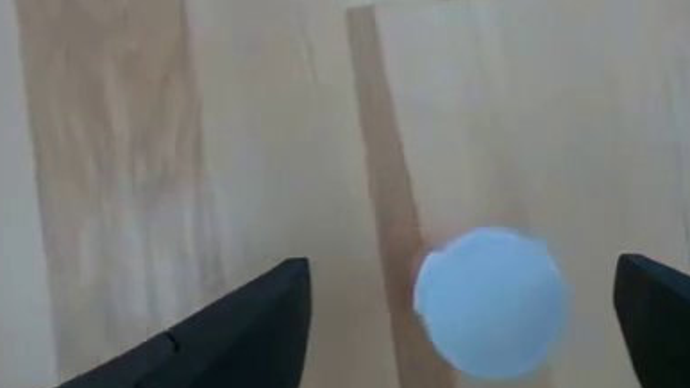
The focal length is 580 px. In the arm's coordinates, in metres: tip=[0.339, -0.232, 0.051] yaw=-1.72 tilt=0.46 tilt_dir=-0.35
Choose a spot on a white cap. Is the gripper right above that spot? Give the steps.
White cap: at (488, 303)
Going straight down, the gripper lands at: (463, 283)
Error right in the image ≈ 0.003 m
Error up in the image ≈ -0.003 m
Image right, in the arm's axes = (cos(yaw), sin(yaw)) = (cos(-1.72), sin(-1.72)) = (-0.149, -0.989)
Image up, in the arm's axes = (-sin(yaw), cos(yaw)) = (0.989, -0.149)
Move = error right * image right + error up * image up = 0.003 * (-0.149, -0.989) + (-0.003) * (0.989, -0.149) = (-0.003, -0.003) m
Goal = tip + move = (0.339, -0.232) + (-0.003, -0.003) = (0.336, -0.235) m
Length of the move = sqrt((-0.003)^2 + (-0.003)^2) = 0.004 m
Lined up (within 0.02 m)? 0.004 < 0.02, so yes
